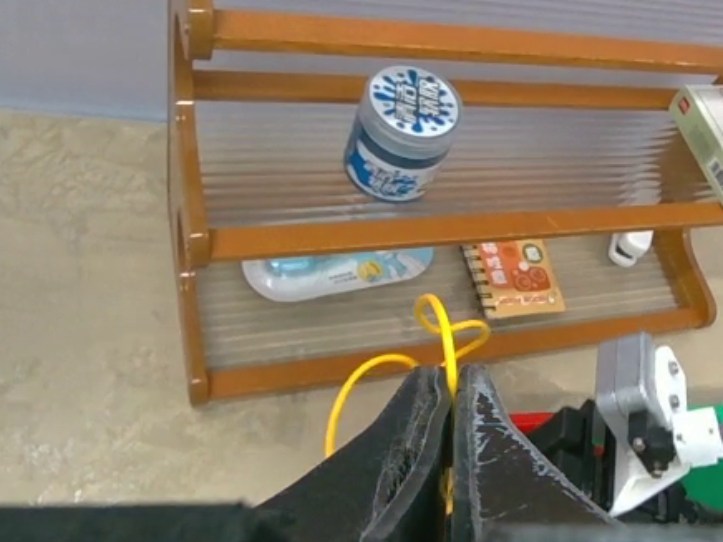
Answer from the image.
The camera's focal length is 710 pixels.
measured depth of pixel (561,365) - 63.9 cm
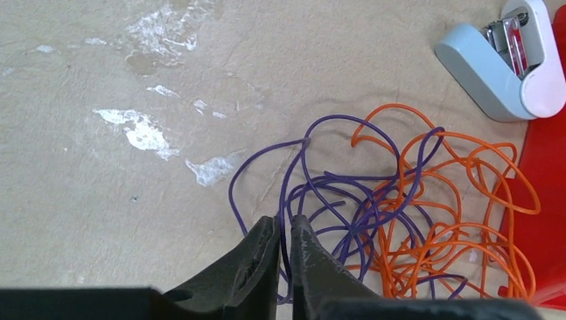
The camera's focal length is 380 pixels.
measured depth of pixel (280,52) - 19.5 cm
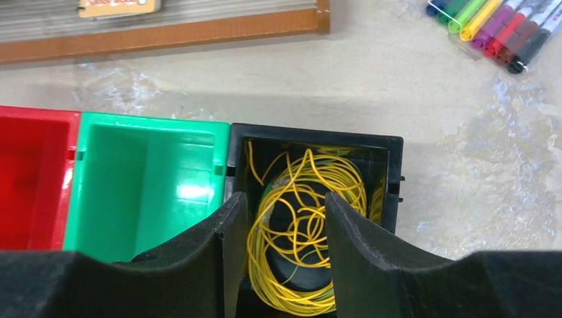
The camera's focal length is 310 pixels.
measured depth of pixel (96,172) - 25.0 cm
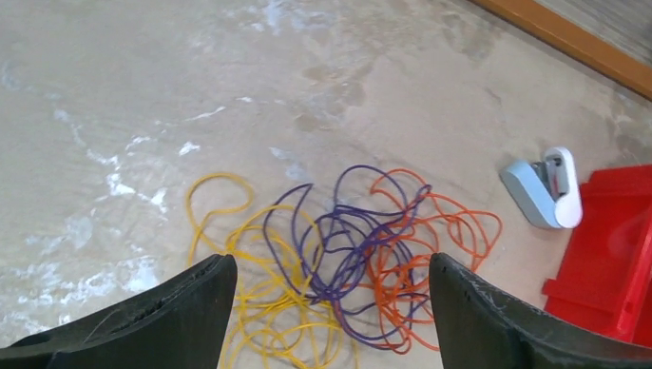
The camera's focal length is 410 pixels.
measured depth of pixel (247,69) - 29.0 cm
